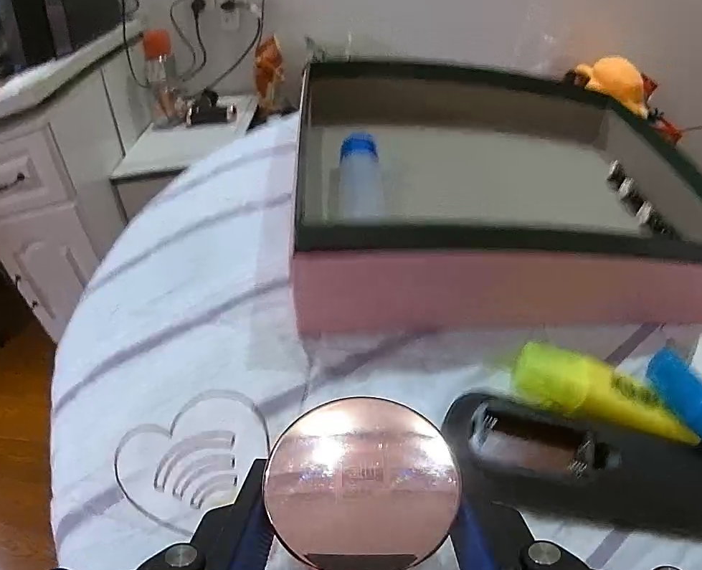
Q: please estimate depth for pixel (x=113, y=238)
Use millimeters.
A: 915 millimeters
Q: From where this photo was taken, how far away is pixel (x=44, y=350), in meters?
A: 1.049 meters
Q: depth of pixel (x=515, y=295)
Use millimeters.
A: 189 millimeters
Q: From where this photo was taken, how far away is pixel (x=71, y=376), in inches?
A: 7.0 inches
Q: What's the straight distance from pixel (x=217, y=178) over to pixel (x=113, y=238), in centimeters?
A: 76.9 centimeters
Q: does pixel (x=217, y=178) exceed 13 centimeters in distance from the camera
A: yes
